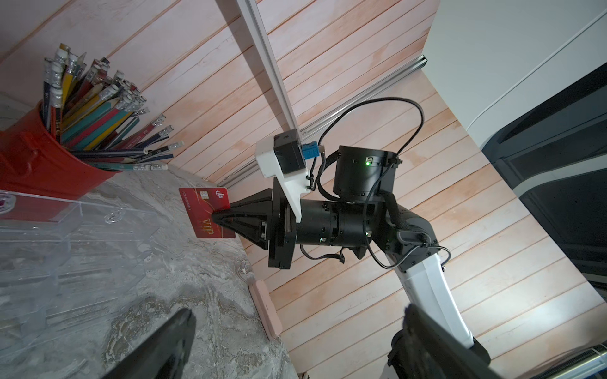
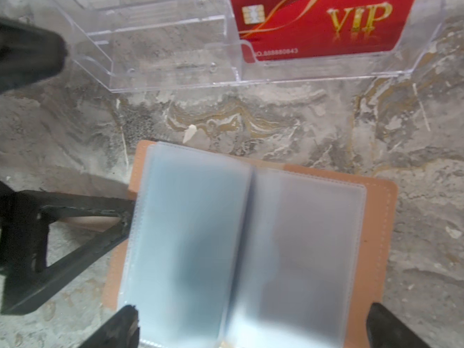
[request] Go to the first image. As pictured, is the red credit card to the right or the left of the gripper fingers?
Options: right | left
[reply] left
